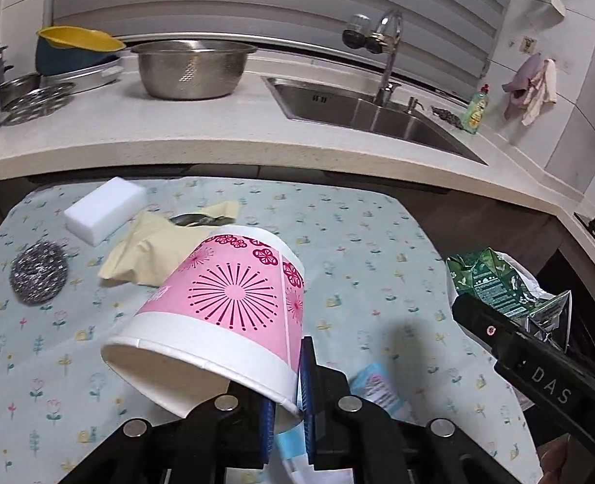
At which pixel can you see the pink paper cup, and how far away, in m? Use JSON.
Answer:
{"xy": [229, 311], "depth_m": 0.097}

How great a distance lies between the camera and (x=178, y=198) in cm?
39.6

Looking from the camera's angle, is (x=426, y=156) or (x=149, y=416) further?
(x=426, y=156)

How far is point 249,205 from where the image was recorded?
410 millimetres

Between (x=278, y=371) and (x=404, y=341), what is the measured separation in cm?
23.9

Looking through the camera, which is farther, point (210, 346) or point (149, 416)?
point (149, 416)

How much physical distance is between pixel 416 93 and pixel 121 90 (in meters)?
1.003

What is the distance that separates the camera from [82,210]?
0.986 feet

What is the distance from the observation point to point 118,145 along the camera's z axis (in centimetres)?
36.2

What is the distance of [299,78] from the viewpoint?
87.5 centimetres

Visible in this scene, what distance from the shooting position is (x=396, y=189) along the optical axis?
0.551m

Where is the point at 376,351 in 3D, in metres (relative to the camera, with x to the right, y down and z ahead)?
(0.078, 0.105, 0.272)

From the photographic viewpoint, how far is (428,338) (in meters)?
0.295

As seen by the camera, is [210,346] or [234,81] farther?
[234,81]

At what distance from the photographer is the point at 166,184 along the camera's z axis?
414 millimetres

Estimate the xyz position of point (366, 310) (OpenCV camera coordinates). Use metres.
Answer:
(0.075, 0.073, 0.310)

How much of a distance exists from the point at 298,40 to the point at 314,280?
878 millimetres

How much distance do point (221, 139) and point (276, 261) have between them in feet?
1.089
